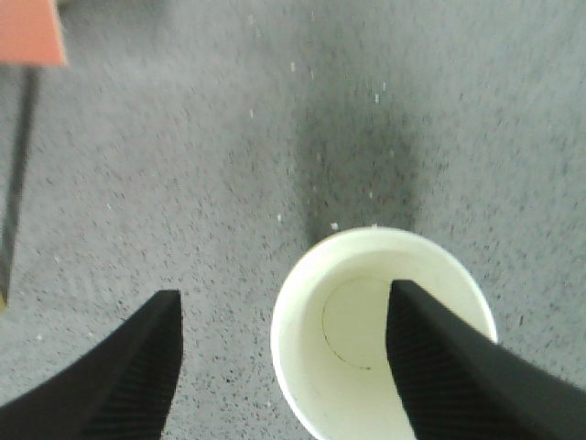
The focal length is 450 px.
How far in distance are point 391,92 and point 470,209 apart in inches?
3.95

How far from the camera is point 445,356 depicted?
0.086 m

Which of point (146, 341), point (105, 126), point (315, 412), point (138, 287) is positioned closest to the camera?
point (146, 341)

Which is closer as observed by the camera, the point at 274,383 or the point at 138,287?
the point at 274,383

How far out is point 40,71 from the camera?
368mm

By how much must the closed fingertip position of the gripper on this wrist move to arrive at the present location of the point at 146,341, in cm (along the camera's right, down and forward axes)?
(-2.8, -0.2, -3.0)

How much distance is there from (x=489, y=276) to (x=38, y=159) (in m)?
0.336

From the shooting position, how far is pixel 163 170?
33.9 cm

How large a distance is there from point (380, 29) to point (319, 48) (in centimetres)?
4.8

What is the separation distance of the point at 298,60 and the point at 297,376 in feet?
0.779

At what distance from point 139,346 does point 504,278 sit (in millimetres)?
268

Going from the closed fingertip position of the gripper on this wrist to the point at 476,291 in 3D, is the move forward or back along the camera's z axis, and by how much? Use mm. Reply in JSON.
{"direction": "forward", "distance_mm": 59}

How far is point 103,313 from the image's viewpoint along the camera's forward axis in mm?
319

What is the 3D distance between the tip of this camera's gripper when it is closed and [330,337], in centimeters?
19.1

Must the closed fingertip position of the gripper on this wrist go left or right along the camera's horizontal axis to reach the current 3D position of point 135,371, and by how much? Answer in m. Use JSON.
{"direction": "left", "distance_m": 0.028}

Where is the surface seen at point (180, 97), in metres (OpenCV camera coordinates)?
(-0.081, -0.079, 0.350)

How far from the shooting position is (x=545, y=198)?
303mm

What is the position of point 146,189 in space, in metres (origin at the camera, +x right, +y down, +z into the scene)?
(-0.103, -0.008, 0.337)

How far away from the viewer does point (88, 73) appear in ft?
1.194

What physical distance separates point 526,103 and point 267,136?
0.596 ft

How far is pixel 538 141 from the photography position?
312mm

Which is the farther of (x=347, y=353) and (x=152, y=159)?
(x=152, y=159)

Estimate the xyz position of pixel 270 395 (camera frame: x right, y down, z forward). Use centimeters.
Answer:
(-1.0, 12.6, 29.5)

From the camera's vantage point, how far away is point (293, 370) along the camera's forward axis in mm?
193

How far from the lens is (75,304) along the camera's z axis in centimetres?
32.3

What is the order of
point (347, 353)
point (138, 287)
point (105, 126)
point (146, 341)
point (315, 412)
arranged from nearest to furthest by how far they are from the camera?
1. point (146, 341)
2. point (315, 412)
3. point (347, 353)
4. point (138, 287)
5. point (105, 126)

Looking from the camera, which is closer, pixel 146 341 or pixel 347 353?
pixel 146 341
